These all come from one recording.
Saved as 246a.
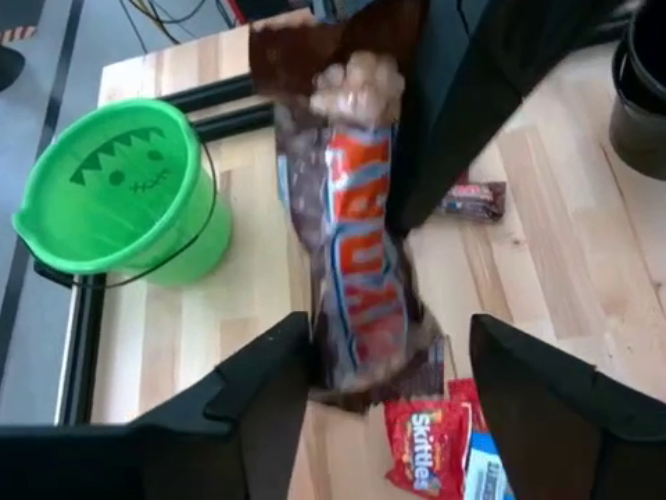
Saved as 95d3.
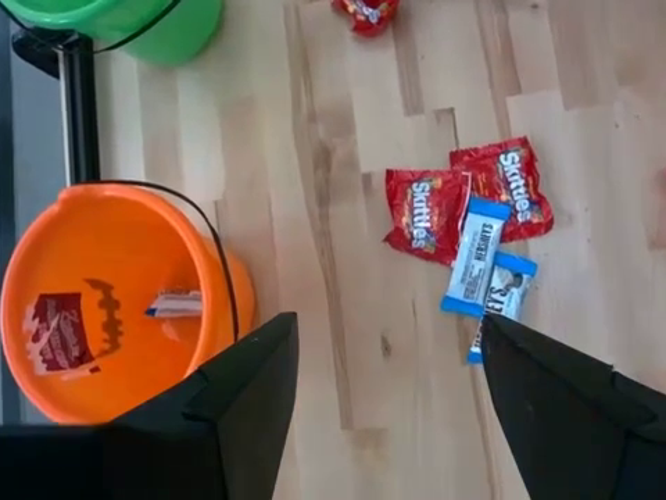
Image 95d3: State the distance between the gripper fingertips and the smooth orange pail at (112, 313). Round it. 14 inches.
